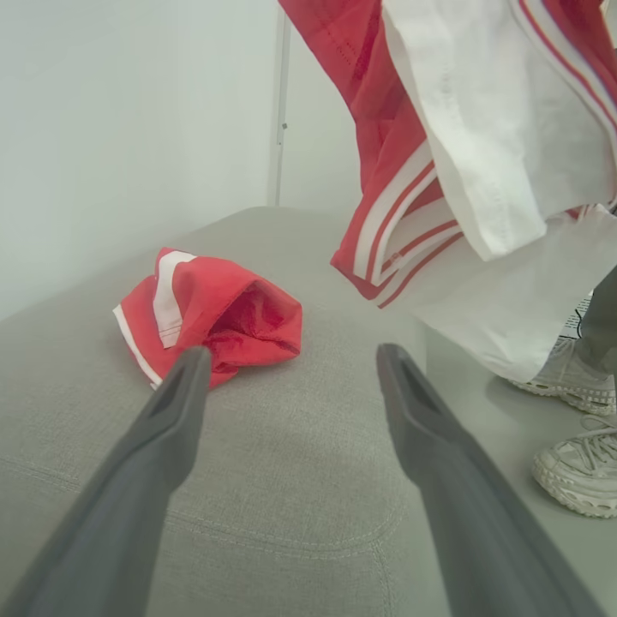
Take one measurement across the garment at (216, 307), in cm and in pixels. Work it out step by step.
True size ≈ 15.6 cm
Opposite edges: (126, 341), (275, 286)
Apparent size = sqrt((275 - 126)^2 + (341 - 286)^2) = 159 px
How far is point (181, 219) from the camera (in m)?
1.12
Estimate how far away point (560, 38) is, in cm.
18.7
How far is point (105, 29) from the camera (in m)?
0.72
